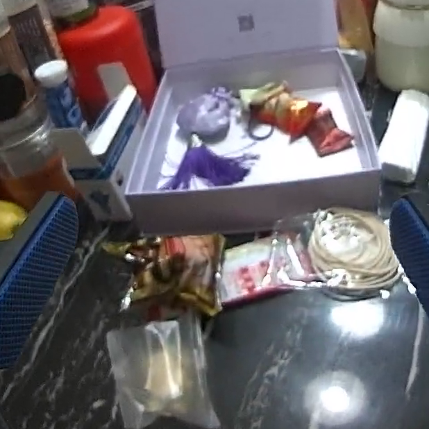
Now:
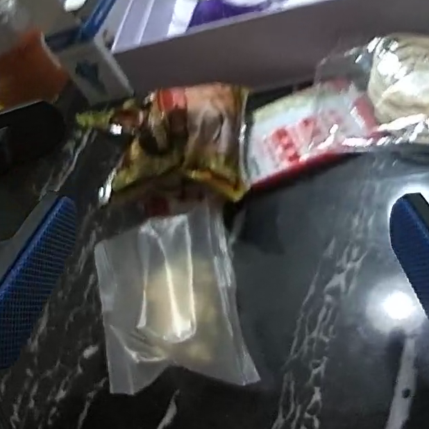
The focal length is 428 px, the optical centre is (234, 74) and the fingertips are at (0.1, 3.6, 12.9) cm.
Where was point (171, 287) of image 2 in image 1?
[167, 365]
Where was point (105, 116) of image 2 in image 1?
[122, 247]
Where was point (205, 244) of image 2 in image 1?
[188, 340]
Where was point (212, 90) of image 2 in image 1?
[201, 241]
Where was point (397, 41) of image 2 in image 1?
[333, 213]
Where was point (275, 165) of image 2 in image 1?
[238, 292]
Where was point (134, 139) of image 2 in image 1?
[145, 268]
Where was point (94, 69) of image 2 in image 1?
[106, 197]
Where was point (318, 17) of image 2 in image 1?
[278, 191]
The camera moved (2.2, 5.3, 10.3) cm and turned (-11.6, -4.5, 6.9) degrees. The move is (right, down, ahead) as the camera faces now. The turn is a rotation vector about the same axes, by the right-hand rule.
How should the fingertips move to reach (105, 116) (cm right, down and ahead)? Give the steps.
In image 1: (122, 247)
Lens distortion: too large to triangulate
Depth ≈ 22.6 cm
Right of the camera ≈ -7.0 cm
Down from the camera ≈ 2.3 cm
Offset = (right, down, depth) - fingertips = (-7.0, 2.3, 22.6) - (0.1, 3.6, 12.9) = (-7.1, -1.3, 9.7) cm
Between the fingers? no
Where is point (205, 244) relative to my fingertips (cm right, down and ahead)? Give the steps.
In image 1: (188, 340)
Lens distortion: large, but it mostly cancels out here
Without the rotation = (188, 340) rotated by (11.6, 4.5, -6.9) degrees = (249, 233)
Disparity in x = 249 - 205 = 44 px
Pixels from centre = 249 - 234 = 15 px
Depth = (focal length · move right - pixels from centre · move ahead) / disparity = (428 · 2.2 - 15 · 10.3) / 44 = (941.6 - 154.5) / 44 = 787.1 / 44 = 17.9 cm
Right of the camera ≈ -1.3 cm
Down from the camera ≈ 7.5 cm
Offset = (right, down, depth) - fingertips = (-1.3, 7.5, 17.9) - (0.1, 3.6, 12.9) = (-1.4, 3.9, 5.0) cm
Between the fingers? no
